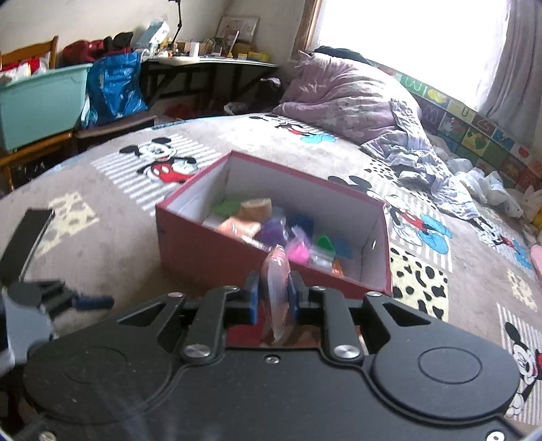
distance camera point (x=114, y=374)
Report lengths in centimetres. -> 4.2 centimeters from the camera.
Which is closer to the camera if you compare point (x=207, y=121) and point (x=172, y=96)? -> Going with point (x=207, y=121).
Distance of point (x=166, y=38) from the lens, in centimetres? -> Maybe 123.7 centimeters.
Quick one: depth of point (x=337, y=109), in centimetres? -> The depth is 101.4 centimeters.
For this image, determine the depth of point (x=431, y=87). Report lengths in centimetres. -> Looks like 113.0 centimeters.
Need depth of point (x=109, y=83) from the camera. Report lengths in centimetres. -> Depth: 83.9 centimeters.
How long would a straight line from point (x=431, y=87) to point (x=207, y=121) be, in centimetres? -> ~129.1 centimeters
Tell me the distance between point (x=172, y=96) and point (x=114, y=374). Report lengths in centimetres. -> Just about 203.4 centimeters.
